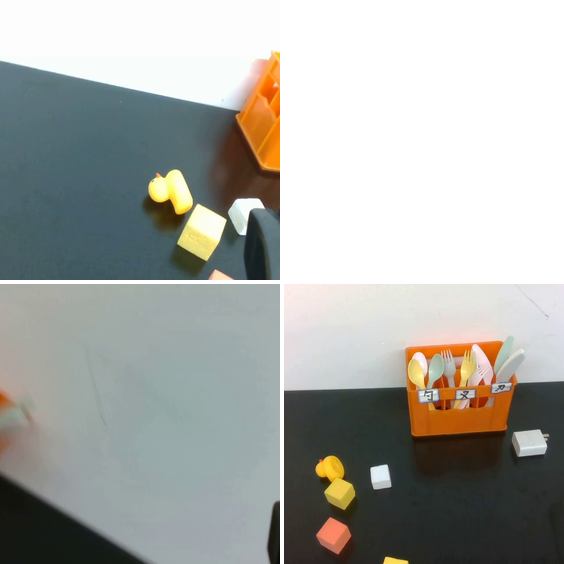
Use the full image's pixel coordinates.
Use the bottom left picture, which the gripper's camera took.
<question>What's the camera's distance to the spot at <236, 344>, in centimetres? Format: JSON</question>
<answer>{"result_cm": 50.8}</answer>
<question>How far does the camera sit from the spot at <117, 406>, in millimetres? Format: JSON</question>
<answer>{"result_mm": 514}</answer>
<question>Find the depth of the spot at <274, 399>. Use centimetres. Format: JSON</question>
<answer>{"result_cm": 51.2}</answer>
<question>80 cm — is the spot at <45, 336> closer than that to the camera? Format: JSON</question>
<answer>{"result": true}</answer>
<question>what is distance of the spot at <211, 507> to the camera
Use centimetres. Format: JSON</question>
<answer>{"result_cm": 54.4}</answer>
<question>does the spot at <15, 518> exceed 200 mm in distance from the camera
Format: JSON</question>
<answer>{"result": true}</answer>
